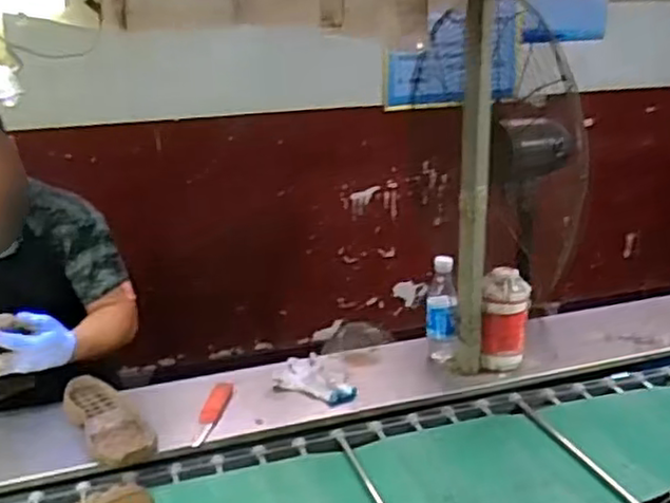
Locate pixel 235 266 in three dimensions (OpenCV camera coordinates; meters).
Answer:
(-0.375, 0.058, 2.715)

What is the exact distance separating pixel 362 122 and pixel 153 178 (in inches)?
31.75

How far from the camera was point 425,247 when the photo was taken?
288.7 cm

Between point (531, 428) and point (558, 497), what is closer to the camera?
point (558, 497)

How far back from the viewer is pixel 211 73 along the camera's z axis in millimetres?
2395

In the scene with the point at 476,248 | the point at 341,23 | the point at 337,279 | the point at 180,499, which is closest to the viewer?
the point at 180,499

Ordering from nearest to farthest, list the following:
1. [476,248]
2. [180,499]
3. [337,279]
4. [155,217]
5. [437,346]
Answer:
[180,499] < [476,248] < [437,346] < [155,217] < [337,279]

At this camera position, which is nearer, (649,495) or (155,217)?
(649,495)

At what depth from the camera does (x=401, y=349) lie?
4.938 ft

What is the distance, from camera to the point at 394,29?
122.2 centimetres

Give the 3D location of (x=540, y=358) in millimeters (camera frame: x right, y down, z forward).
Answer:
(419, 218, 1463)

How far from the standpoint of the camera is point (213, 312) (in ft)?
8.912

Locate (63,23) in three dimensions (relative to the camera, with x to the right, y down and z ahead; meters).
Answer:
(-0.392, -0.329, 1.039)

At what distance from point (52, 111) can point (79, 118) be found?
0.083 m

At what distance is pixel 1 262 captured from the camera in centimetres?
146.7

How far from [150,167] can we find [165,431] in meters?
1.466

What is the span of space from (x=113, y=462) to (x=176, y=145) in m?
1.585

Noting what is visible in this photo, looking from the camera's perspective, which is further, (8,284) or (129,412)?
(8,284)

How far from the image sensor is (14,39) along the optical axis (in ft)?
3.397

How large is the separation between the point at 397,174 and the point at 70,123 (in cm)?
121.4

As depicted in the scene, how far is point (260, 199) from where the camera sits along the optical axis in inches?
105.69

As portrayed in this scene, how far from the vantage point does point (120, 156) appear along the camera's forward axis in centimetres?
243.6

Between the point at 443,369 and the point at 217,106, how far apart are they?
1410 millimetres
